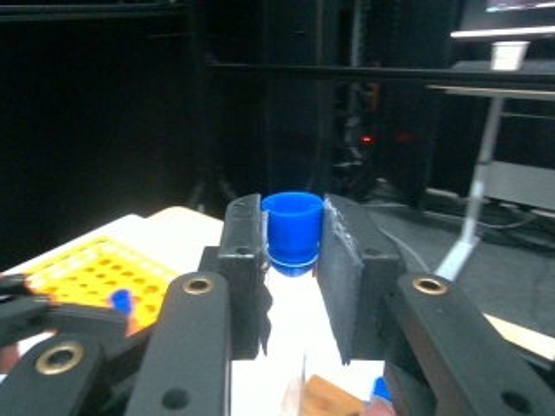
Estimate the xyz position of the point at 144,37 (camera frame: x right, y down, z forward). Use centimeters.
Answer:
(-48.8, -62.8, 135.2)

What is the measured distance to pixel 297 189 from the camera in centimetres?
166.3

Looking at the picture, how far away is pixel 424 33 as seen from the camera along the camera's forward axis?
5.207ft

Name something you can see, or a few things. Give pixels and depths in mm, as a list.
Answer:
- blue-capped test tube [290, 231]: 94 mm

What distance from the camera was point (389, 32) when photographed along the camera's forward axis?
6.240ft

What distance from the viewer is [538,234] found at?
175.3 centimetres

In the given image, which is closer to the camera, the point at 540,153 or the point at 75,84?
the point at 75,84

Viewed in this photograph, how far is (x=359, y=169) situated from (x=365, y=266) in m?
2.000

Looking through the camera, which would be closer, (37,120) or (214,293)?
(214,293)

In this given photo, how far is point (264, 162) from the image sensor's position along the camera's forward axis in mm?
1606

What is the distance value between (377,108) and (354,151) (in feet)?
0.902

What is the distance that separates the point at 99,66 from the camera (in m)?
1.242

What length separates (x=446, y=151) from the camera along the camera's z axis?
80.25 inches

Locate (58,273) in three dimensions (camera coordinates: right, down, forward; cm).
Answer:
(-25.6, 7.6, 42.3)

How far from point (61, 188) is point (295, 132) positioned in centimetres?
89.6

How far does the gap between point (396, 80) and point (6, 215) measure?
1205 millimetres

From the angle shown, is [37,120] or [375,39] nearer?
[37,120]

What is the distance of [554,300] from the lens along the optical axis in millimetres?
1372
